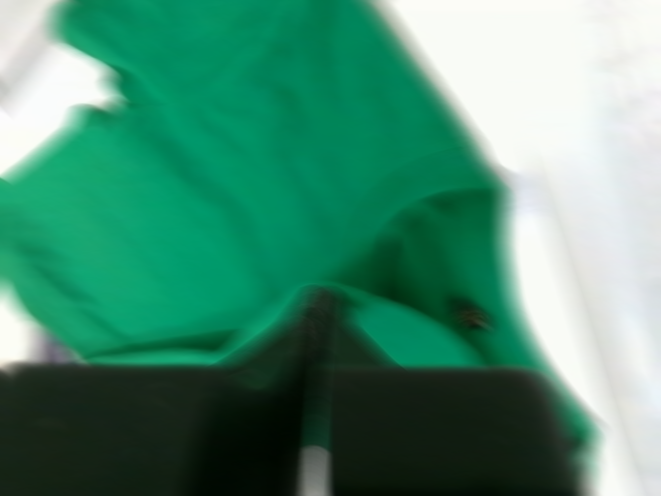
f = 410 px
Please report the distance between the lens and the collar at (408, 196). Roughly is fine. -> roughly 21 cm
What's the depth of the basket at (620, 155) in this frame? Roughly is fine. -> roughly 15 cm
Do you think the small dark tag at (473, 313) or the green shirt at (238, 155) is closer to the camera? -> the small dark tag
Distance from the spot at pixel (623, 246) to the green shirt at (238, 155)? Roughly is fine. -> roughly 22 cm
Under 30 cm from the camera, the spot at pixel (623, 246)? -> yep
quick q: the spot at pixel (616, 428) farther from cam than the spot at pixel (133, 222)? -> nope
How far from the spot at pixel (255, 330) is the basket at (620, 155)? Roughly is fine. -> roughly 26 cm
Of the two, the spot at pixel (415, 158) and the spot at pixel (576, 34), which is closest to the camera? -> the spot at pixel (576, 34)
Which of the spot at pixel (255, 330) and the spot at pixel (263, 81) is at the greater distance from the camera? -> the spot at pixel (255, 330)
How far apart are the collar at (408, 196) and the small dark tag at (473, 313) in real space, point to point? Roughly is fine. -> roughly 7 cm
